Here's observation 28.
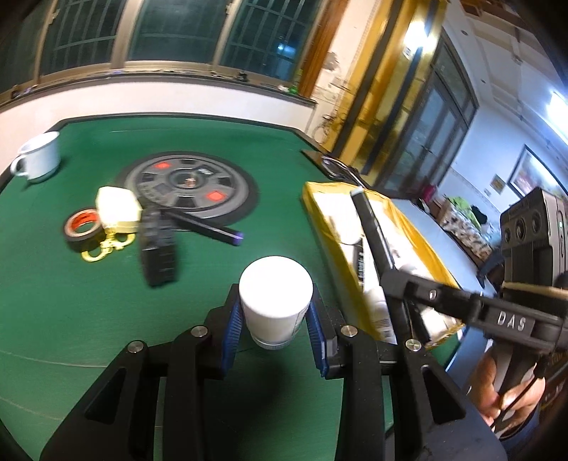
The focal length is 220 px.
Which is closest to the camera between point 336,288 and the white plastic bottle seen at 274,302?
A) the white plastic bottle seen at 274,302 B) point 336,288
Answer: A
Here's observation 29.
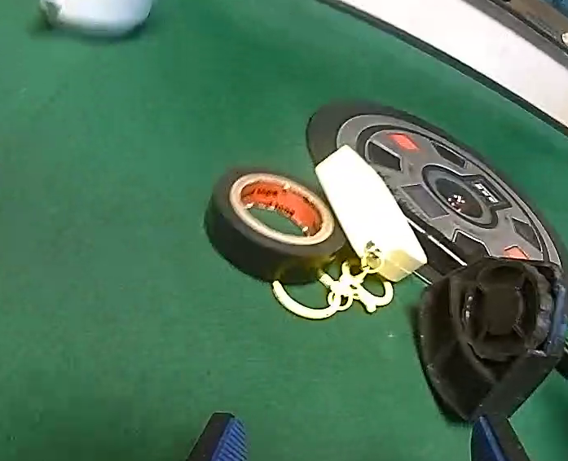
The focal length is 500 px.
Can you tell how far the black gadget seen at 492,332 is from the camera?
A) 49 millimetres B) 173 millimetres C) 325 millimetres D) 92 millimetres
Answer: B
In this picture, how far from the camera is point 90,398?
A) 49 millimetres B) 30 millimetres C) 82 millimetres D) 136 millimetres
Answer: D
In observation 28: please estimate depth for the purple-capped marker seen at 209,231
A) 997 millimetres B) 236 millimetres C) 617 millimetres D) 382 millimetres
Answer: B
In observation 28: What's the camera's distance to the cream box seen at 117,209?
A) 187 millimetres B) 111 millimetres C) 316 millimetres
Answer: A
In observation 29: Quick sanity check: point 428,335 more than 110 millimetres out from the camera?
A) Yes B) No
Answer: A
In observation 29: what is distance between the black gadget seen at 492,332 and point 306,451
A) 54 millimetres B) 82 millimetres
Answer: B
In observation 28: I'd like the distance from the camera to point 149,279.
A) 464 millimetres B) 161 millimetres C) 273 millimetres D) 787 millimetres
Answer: B
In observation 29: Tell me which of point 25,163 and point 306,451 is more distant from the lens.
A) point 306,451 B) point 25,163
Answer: B
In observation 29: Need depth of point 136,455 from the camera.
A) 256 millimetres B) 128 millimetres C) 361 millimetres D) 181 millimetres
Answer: B
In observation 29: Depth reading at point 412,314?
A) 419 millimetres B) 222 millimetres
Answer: B
